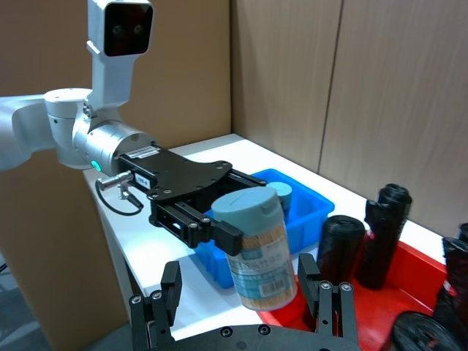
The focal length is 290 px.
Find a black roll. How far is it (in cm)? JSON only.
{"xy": [344, 232], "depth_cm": 29.2}
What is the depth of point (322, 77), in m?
0.66
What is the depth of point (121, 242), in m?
0.52
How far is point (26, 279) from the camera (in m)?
0.78
